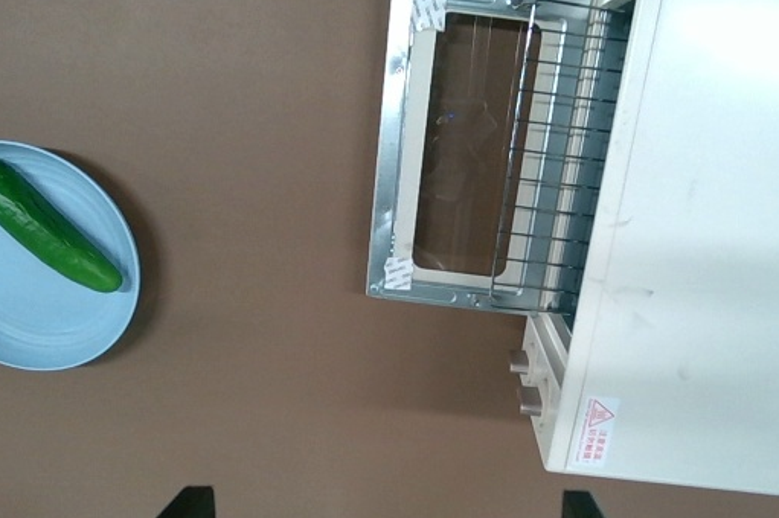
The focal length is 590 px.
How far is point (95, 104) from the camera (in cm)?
53.2
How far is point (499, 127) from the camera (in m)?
0.546
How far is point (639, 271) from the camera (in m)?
0.369
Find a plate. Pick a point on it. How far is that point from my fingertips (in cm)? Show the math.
Where the fingertips would meet: pixel (399, 490), depth ~ 15.5 cm
Plate: pixel (11, 310), depth ~ 58.6 cm
Ahead = object depth - fingertip depth = 58.6 - 15.5 = 43.1 cm
Right of the fingertips ~ -41.9 cm
Down from the fingertips ~ -3.2 cm
Distance = sqrt(ahead**2 + right**2 + down**2) = sqrt(43.1**2 + (-41.9)**2 + (-3.2)**2) = 60.2 cm
